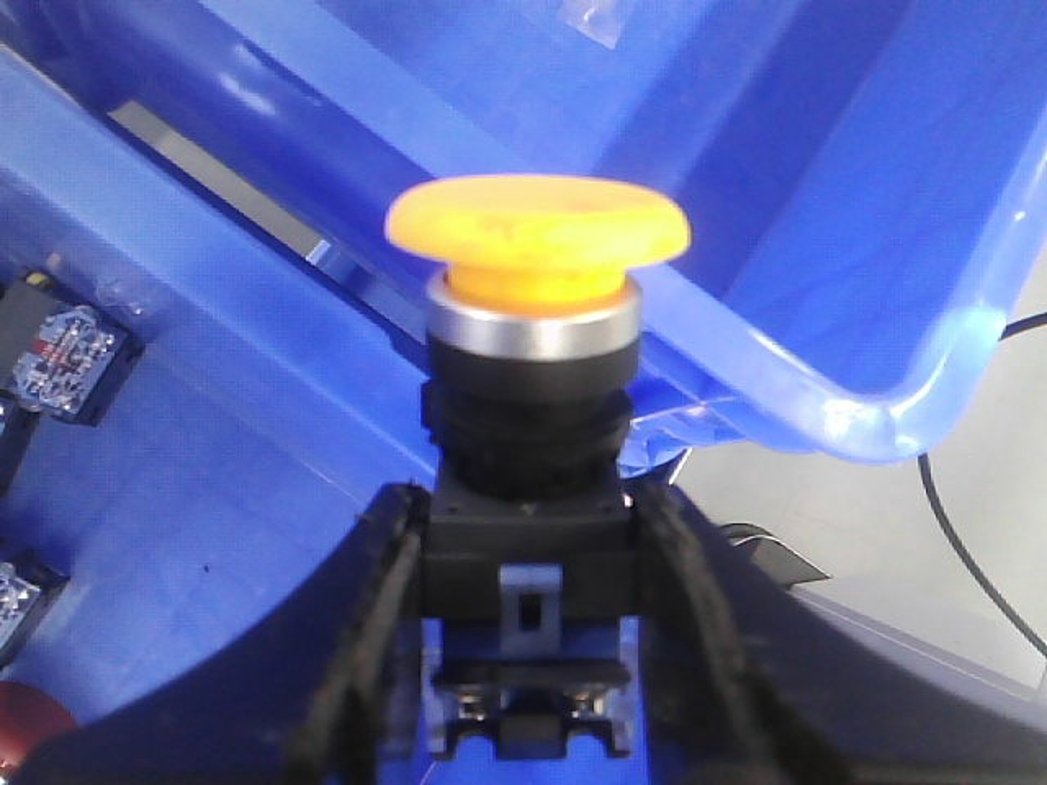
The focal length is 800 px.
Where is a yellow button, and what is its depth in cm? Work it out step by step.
Pixel: (532, 244)
Edge pixels: (398, 245), (687, 245)
Apparent span = 687 - 398 = 289 px
Real span ≈ 3.8 cm
Depth = focal length * real span / apparent span = 800 * 3.8 / 289 = 10.5 cm
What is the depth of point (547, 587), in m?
0.109
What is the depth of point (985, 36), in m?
0.277
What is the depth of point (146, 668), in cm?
26.6
